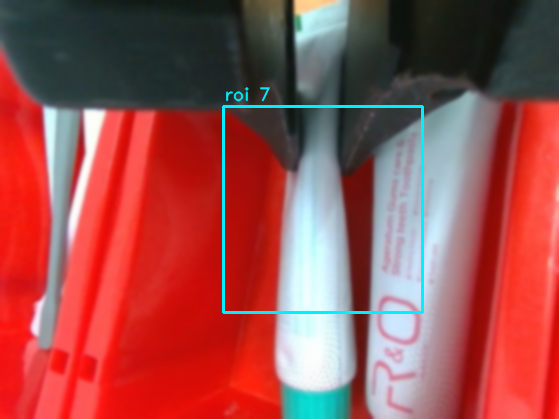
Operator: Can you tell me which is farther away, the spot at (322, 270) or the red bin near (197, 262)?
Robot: The red bin near (197, 262).
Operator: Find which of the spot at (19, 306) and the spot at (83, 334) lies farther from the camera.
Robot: The spot at (19, 306).
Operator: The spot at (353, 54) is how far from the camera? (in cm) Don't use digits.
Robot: Nine centimetres.
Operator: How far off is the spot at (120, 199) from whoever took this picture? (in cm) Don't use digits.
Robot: Twelve centimetres.
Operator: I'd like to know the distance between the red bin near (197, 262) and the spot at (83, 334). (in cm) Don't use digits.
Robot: Four centimetres.
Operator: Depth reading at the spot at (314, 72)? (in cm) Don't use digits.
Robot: Twelve centimetres.
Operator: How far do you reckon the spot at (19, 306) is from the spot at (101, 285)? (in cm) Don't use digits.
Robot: Twelve centimetres.
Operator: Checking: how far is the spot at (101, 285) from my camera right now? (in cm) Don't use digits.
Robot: Twelve centimetres.
